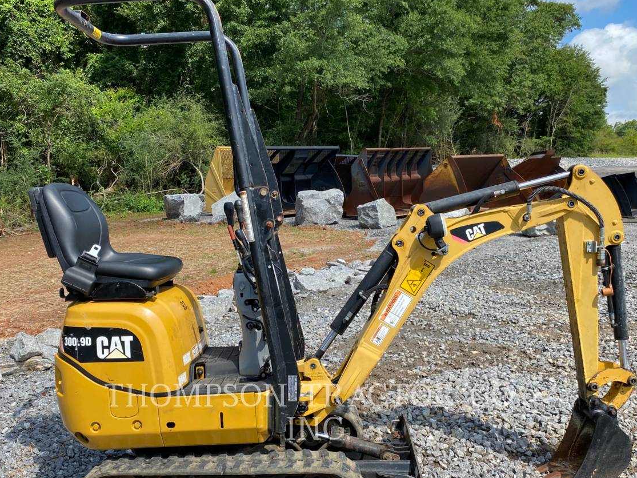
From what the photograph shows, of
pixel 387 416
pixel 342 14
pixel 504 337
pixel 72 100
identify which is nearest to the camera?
pixel 387 416

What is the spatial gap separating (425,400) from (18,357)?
12.9 feet

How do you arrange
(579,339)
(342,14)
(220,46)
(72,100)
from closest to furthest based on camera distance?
(220,46) → (579,339) → (72,100) → (342,14)

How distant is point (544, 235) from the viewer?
11.1 m

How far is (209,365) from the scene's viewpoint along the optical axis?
3.20 meters

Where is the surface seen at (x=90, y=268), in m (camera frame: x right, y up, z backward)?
(-1.22, -0.16, -2.89)

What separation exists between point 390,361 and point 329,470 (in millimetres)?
2466

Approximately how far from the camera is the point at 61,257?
2.90 m

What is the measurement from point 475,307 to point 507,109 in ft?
123

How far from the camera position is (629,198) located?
11.1 feet

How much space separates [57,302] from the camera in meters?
7.80

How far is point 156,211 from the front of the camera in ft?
61.2

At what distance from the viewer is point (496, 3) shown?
2980 centimetres

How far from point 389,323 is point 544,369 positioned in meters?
2.49

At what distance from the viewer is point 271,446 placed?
296 cm

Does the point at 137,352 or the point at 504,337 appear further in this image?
the point at 504,337

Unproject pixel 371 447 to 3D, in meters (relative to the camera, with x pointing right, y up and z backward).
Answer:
(0.30, -1.20, -3.10)

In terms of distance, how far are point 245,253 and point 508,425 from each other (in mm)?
2328

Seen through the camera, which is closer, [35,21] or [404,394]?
[404,394]

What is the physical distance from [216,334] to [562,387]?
11.3ft

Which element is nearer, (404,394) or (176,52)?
(404,394)

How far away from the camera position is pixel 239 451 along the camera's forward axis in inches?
117

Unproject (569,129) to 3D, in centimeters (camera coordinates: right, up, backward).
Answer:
(2065, 899, -4575)
